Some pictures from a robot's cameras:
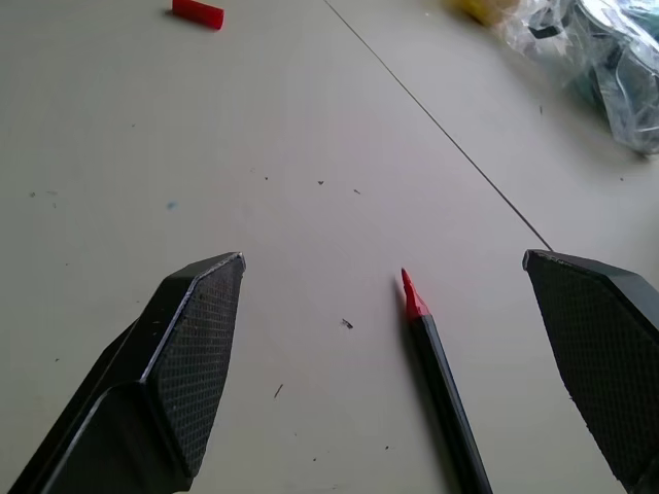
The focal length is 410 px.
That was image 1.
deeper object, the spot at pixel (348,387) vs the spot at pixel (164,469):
the spot at pixel (348,387)
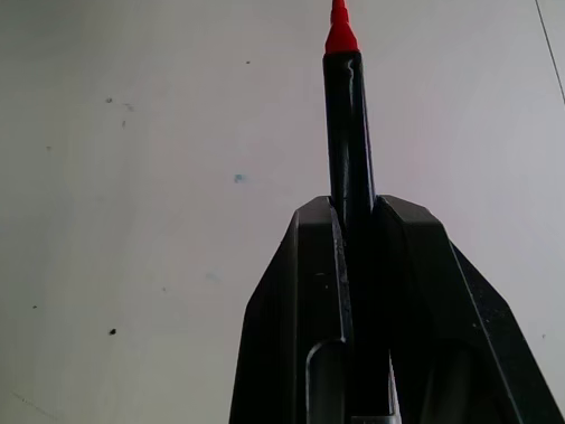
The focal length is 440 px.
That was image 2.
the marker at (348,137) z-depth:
9.4 cm
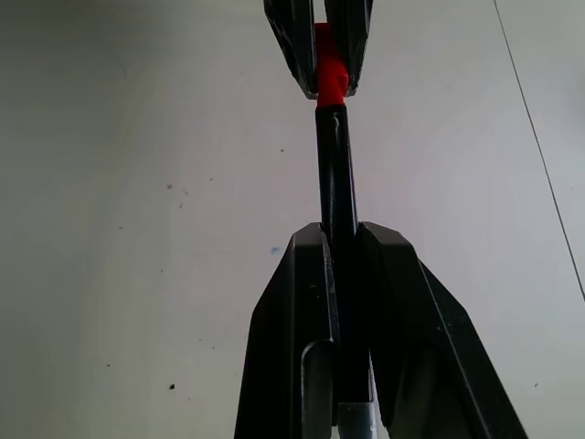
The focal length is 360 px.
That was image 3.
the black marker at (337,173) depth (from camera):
9.7 cm
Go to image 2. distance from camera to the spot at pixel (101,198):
16.5 cm
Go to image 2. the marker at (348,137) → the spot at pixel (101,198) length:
10.9 cm
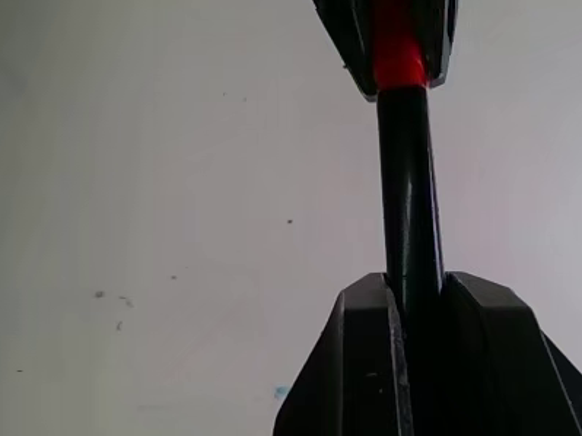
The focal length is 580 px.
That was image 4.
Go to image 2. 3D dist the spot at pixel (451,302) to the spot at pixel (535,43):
28.1 cm
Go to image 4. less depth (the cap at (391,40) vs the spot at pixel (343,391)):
the spot at pixel (343,391)
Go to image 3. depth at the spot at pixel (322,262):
7.1 cm
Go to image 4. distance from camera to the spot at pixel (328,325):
7.8 cm
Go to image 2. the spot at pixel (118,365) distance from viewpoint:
14.7 cm
